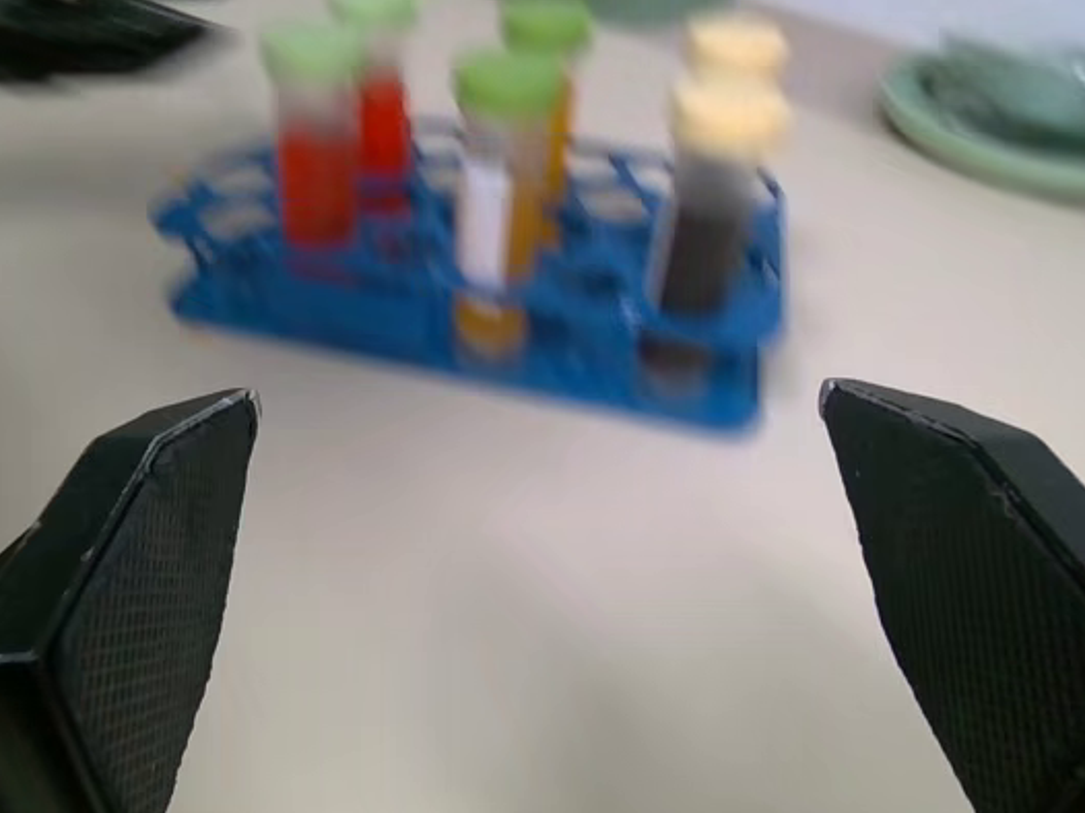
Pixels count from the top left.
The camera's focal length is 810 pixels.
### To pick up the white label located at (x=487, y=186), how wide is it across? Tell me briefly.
About 1.7 centimetres, judging by the image.

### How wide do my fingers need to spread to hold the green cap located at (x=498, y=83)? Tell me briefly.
3.1 centimetres or so.

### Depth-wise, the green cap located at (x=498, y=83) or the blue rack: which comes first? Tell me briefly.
The green cap is closer to the camera.

